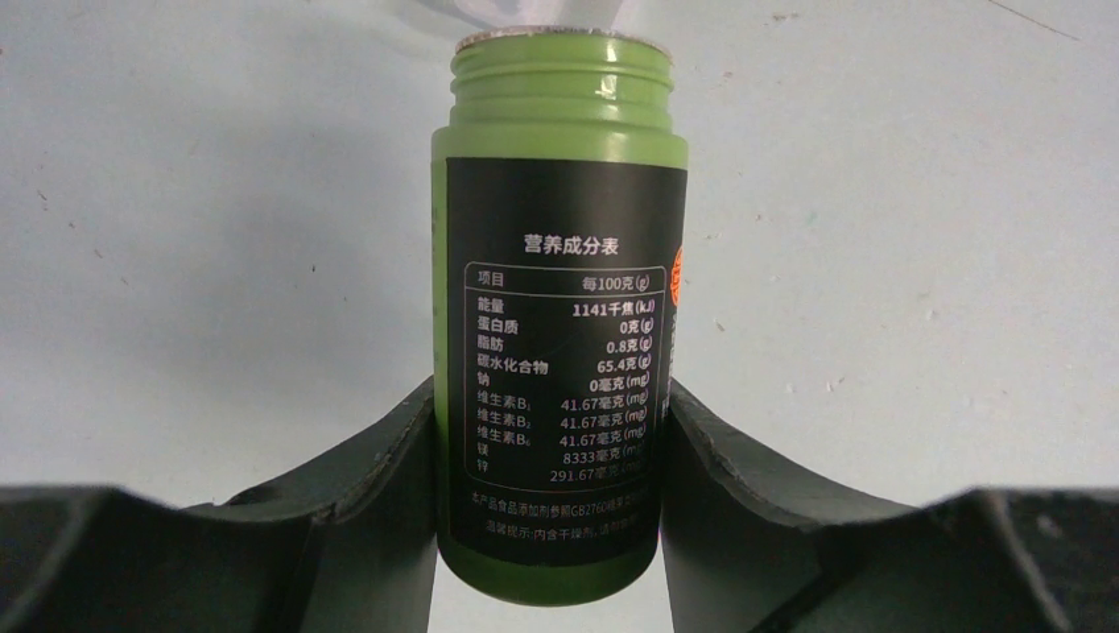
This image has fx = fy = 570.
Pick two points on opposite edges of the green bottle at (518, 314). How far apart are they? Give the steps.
Actual size ≈ 4.4 cm
Opposite edges: (434, 310), (674, 322)
Apparent size = √((674 − 434)² + (322 − 310)²) = 240 px
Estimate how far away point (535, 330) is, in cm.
9.3
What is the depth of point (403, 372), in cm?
21.2
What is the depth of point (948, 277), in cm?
19.4
